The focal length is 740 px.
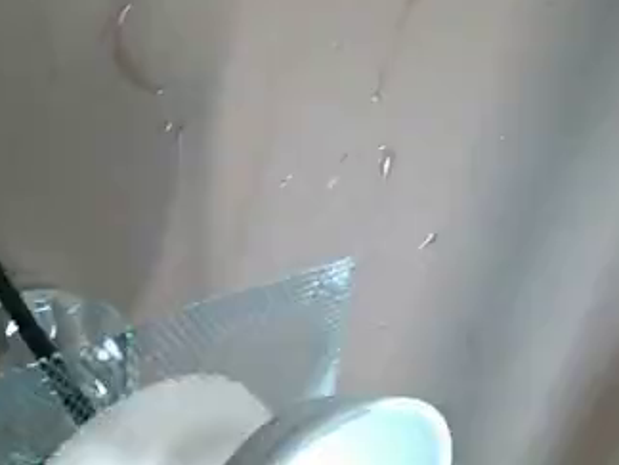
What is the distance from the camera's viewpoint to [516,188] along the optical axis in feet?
1.617

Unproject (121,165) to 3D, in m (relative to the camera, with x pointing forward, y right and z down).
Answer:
(0.293, -0.075, -0.026)

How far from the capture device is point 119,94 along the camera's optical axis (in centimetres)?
28.3

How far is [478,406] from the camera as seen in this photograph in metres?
0.574

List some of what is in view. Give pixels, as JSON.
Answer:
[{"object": "mesh stand", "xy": [211, 337]}]

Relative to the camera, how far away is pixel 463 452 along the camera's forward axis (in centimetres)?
58.8

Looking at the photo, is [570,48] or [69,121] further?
[570,48]

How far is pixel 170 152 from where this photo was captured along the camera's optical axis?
1.006 feet

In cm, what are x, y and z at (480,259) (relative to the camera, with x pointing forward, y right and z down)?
(49.5, 11.1, 1.8)

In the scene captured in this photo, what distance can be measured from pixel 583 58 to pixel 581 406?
14.46 inches

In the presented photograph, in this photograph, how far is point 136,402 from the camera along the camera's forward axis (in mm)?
168

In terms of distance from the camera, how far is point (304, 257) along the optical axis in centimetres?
38.2

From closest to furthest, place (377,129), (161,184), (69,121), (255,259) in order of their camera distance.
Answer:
(69,121) → (161,184) → (255,259) → (377,129)

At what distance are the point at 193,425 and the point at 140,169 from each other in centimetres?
15.0

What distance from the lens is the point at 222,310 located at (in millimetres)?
177

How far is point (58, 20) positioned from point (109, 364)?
0.147 m

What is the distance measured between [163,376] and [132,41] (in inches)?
6.03

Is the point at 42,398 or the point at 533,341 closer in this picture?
the point at 42,398
